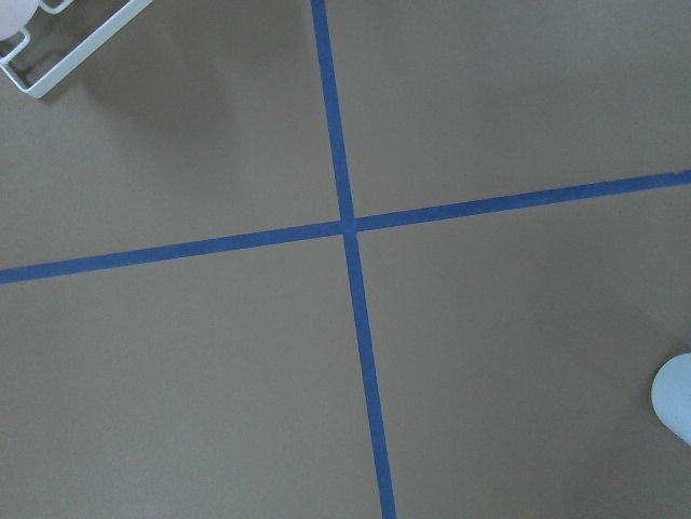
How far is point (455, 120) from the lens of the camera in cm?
35.3

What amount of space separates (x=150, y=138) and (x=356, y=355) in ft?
0.690

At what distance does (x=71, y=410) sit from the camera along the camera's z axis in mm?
356

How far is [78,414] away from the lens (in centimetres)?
35.6

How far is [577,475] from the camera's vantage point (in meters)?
0.357

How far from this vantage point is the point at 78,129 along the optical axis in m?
0.353

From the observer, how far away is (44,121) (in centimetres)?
35.3

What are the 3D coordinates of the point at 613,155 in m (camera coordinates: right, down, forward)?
(0.189, -0.076, 0.354)

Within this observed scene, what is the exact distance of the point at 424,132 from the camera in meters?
0.353

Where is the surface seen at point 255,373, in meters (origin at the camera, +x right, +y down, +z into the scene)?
(-0.064, 0.079, 0.356)

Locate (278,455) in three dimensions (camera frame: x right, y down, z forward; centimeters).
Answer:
(-4.8, 13.7, 35.7)

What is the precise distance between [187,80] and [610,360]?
35.8 centimetres

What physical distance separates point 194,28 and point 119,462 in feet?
1.020

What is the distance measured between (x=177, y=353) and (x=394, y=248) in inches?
6.71

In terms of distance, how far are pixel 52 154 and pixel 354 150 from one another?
8.39 inches

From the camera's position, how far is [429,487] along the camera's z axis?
0.357 metres

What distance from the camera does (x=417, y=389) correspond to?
35.6 cm

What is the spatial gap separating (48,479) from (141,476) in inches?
2.67
